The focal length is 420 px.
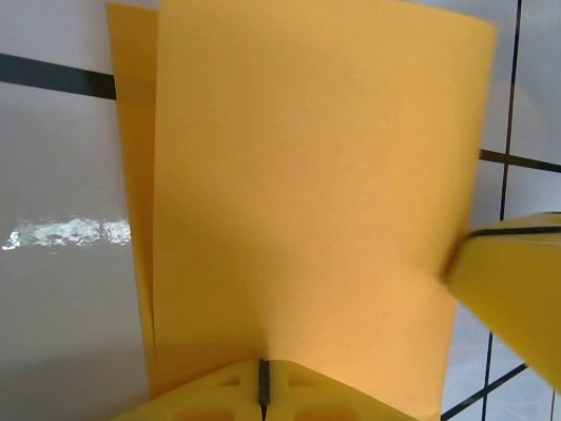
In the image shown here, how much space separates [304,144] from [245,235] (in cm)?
2.3

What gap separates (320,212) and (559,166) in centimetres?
18.9

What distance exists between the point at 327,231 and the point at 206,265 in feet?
0.100

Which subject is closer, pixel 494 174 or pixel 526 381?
pixel 494 174

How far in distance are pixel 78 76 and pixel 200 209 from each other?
3.0 cm

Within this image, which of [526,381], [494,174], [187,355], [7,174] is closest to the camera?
[7,174]

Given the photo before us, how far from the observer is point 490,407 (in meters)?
0.188

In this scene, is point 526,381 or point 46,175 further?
point 526,381

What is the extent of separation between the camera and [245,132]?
0.080 metres

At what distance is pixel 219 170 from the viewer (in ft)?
0.257

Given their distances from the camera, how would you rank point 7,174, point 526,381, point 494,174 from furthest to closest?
point 526,381
point 494,174
point 7,174

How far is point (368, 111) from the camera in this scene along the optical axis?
0.098 m

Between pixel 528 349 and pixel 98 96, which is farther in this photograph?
pixel 528 349

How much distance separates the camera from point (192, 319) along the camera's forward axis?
0.260ft

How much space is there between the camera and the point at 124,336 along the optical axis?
0.073 m

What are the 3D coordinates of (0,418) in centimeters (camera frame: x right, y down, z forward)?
(-4.3, 3.2, 6.0)

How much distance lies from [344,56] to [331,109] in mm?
12

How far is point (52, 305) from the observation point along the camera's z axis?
0.064 meters

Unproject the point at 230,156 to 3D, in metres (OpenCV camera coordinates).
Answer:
(-0.010, -0.010, 0.079)

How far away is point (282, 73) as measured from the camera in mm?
83

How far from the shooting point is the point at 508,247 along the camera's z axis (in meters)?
0.094

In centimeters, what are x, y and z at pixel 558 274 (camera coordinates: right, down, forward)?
(5.5, 1.3, 8.5)
